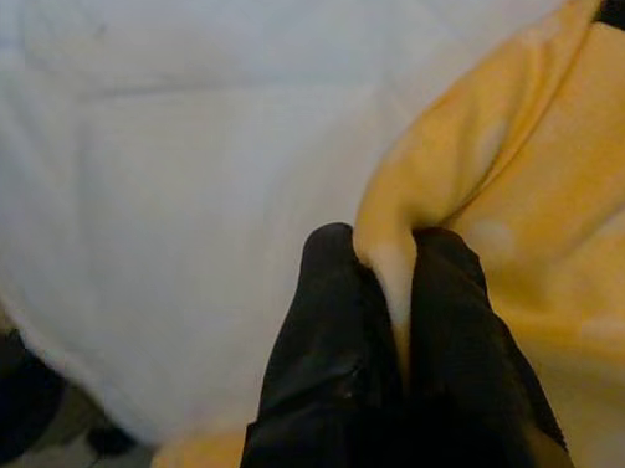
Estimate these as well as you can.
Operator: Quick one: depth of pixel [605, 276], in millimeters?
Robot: 89mm
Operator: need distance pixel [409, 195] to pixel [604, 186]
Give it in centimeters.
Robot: 4.0cm
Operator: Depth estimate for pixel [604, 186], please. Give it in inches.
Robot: 3.6in
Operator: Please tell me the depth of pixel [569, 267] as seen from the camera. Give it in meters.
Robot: 0.091m
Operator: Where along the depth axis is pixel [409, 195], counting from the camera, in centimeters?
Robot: 8.2cm
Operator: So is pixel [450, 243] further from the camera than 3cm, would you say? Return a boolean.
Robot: true
